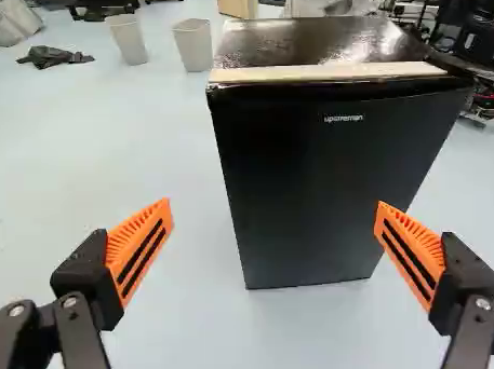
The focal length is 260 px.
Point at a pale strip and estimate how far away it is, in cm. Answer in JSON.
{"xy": [325, 72], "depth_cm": 47.5}
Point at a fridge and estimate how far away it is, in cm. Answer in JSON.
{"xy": [321, 187], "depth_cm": 59.8}
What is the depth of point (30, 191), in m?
1.287
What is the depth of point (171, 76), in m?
2.291
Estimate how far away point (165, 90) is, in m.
2.092
